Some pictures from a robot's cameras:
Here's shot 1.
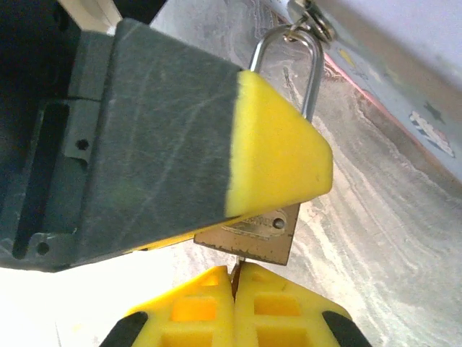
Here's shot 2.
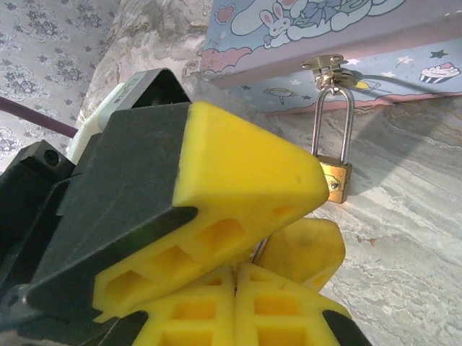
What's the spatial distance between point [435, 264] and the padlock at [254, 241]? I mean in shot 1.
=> approximately 0.065 m
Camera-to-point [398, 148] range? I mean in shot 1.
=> approximately 0.109 m
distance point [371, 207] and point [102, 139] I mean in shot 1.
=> approximately 0.099 m
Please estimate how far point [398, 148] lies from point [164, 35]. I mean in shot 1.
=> approximately 0.094 m
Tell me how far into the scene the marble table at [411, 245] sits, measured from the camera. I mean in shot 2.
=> approximately 0.159 m
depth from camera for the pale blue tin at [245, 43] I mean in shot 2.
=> approximately 0.176 m
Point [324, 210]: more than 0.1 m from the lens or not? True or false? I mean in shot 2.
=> true
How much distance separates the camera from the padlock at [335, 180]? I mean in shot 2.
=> approximately 0.178 m
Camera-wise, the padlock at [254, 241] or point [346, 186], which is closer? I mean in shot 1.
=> the padlock at [254, 241]
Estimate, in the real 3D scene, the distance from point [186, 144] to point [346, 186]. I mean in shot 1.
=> approximately 0.081 m
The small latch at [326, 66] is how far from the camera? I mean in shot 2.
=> approximately 0.152 m
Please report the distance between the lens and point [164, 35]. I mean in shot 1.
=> approximately 0.068 m
